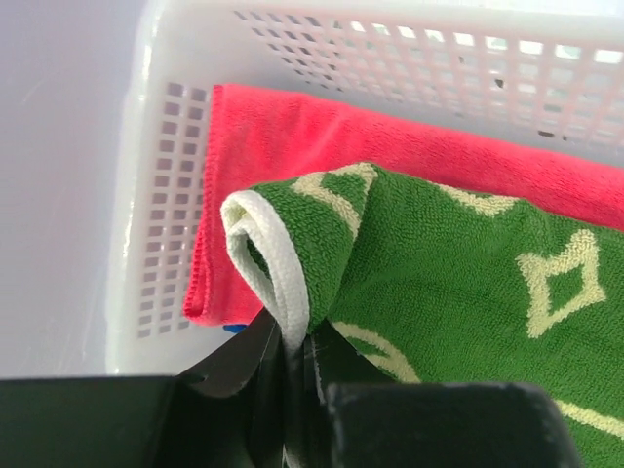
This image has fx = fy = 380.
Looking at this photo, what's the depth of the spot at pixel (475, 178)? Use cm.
It's roughly 17.8 cm from the lens.
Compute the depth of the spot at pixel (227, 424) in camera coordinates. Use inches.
The spot at pixel (227, 424) sits about 1.9 in away.
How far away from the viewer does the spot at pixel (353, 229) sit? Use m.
0.120 m from the camera.
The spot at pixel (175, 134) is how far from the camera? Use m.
It's 0.210 m away.
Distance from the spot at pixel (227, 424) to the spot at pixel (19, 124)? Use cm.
~18.5 cm
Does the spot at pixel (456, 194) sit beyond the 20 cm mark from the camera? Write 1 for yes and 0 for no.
0
